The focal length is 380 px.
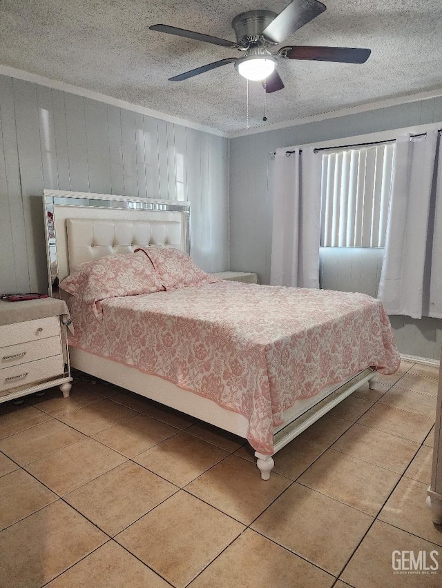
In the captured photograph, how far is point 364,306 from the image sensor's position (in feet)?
8.83

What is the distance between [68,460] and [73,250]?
68.1 inches

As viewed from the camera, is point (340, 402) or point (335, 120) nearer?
point (340, 402)

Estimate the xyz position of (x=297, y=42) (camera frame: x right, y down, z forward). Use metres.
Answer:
(0.49, -1.62, 2.47)

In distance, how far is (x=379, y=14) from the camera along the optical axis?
2.15 m

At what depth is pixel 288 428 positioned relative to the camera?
206cm

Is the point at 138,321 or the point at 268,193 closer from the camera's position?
the point at 138,321

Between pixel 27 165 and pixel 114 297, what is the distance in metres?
1.28

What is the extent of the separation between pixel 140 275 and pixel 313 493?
2.06 metres

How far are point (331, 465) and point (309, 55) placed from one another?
2259 mm

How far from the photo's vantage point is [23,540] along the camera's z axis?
1561 millimetres

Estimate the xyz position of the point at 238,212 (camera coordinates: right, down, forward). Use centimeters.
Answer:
(22, -103, 487)

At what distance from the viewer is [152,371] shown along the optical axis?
2436mm

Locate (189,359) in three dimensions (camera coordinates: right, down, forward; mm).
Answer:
(-181, 378, 2213)

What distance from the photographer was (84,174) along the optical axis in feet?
11.2

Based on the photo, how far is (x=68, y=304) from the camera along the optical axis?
314 cm

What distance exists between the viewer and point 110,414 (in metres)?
2.67

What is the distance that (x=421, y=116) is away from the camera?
3441 millimetres

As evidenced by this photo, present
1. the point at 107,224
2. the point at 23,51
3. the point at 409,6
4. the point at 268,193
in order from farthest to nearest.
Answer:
the point at 268,193
the point at 107,224
the point at 23,51
the point at 409,6

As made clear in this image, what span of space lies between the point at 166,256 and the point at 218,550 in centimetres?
248

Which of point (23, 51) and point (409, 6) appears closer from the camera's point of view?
point (409, 6)

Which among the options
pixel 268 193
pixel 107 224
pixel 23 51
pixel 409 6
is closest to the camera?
pixel 409 6

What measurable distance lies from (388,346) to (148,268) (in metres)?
2.02
